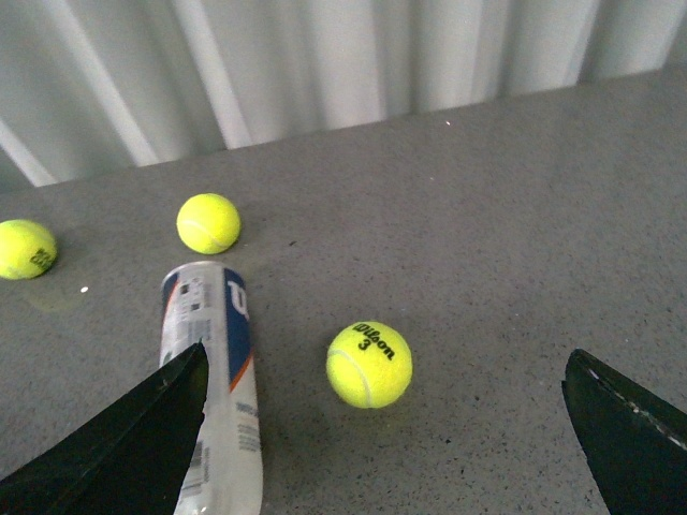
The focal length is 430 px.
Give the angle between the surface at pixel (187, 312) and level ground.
roughly 5°
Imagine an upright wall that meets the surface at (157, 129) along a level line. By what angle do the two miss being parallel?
roughly 6°
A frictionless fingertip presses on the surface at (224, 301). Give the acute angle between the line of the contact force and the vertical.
roughly 43°
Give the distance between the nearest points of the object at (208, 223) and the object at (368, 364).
roughly 19.3 centimeters
